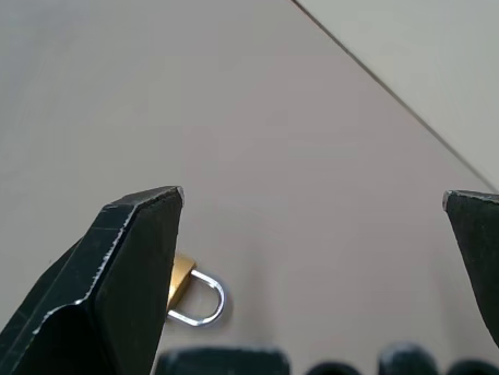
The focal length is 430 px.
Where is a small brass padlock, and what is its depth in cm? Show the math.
Location: (185, 270)
Edge pixels: (192, 326), (200, 272)
Apparent span = √((200 - 192)² + (326 - 272)²) = 55 px
Physical span ≈ 1.8 cm
Depth = focal length · physical span / apparent span = 430 · 1.8 / 55 = 14.1 cm
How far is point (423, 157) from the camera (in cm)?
18.9
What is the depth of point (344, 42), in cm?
22.4
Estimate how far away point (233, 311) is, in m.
0.150
